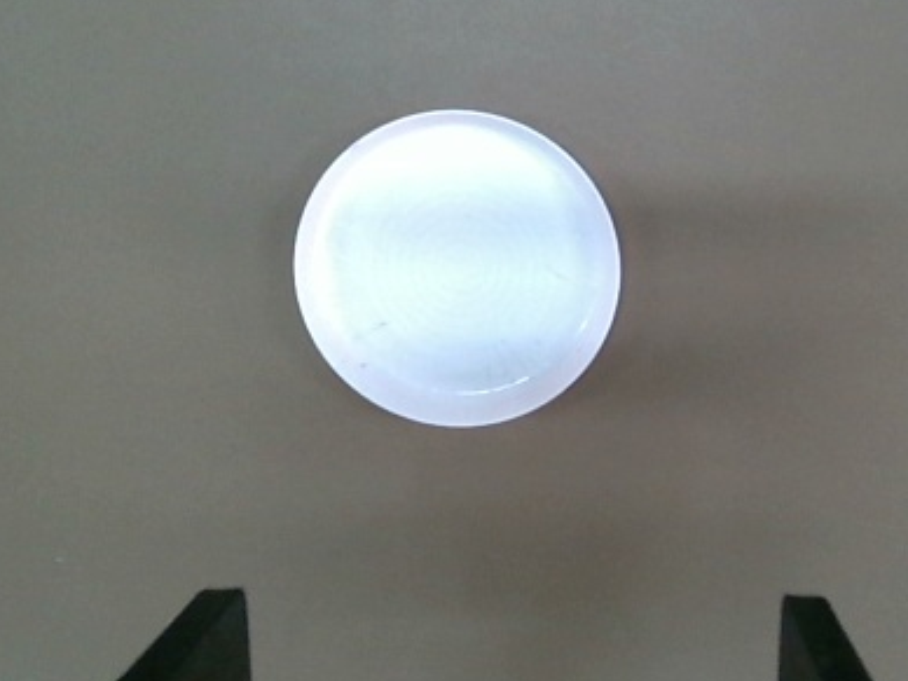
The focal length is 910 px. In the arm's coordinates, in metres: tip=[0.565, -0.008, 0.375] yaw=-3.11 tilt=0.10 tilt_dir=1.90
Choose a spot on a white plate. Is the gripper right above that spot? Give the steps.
White plate: at (459, 265)
Going straight down, the gripper lands at: (536, 256)
Gap right in the picture ≈ -0.044 m
Gap up in the picture ≈ -0.005 m
Picture right, in the arm's axes = (cos(yaw), sin(yaw)) = (cos(-3.11), sin(-3.11)) = (-1.000, -0.032)
Picture up, in the arm's axes = (-sin(yaw), cos(yaw)) = (0.032, -1.000)
Move = gap right × picture right + gap up × picture up = -0.044 × (-1.000, -0.032) + (-0.005) × (0.032, -1.000) = (0.044, 0.006) m
New position = tip + move = (0.565, -0.008) + (0.044, 0.006) = (0.609, -0.002) m
Length of the move = √(0.044² + 0.006²) = 0.044 m
Lined up (within 0.02 m)? 0.044 ≥ 0.02, so no
